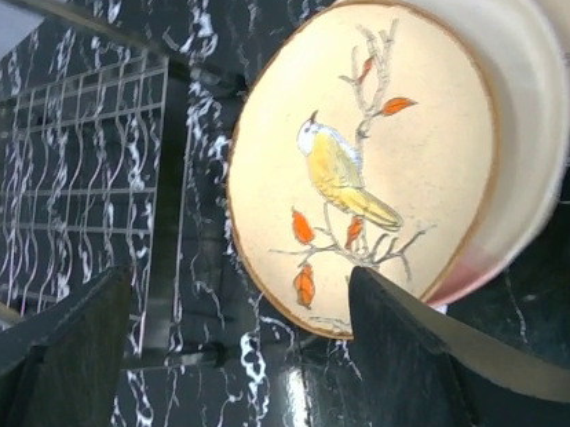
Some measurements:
The bird plate @ (x=364, y=167), left or right of the fingertips, and how much?
right by 7.4 centimeters
How far forward, along the gripper's axis, is the bird plate @ (x=364, y=167) from the tips of the jaws?
approximately 14.7 centimeters
